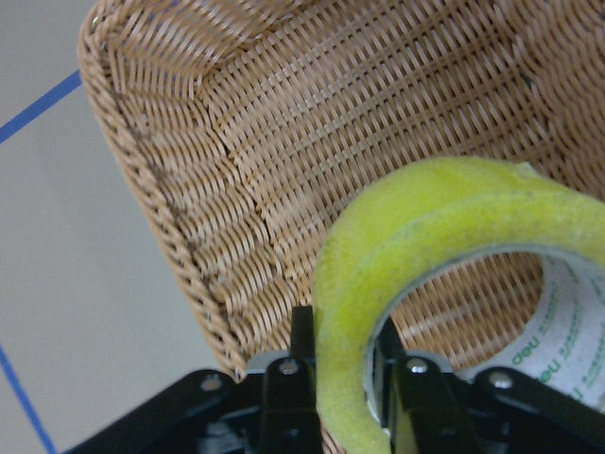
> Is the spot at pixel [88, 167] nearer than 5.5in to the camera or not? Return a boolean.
false
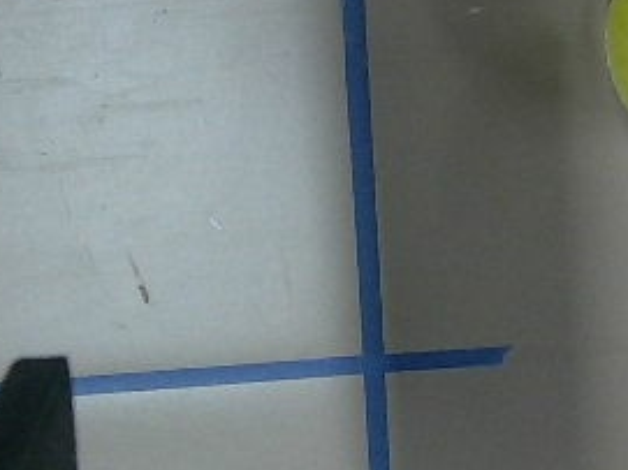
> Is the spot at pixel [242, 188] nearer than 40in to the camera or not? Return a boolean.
true
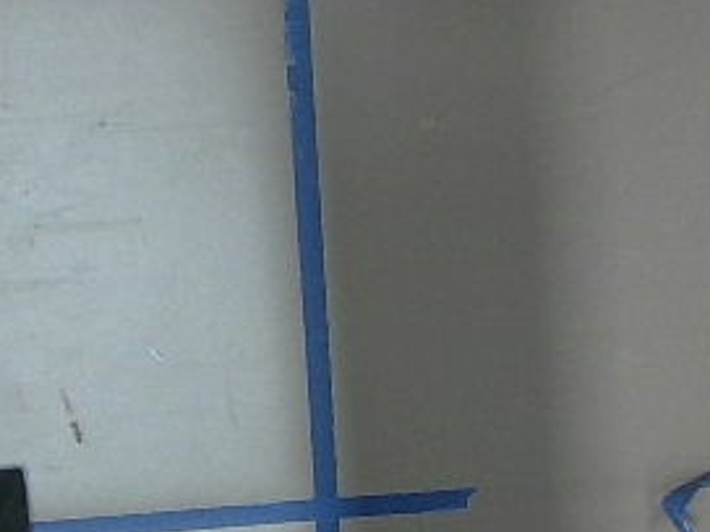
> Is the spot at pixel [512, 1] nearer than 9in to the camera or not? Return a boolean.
false
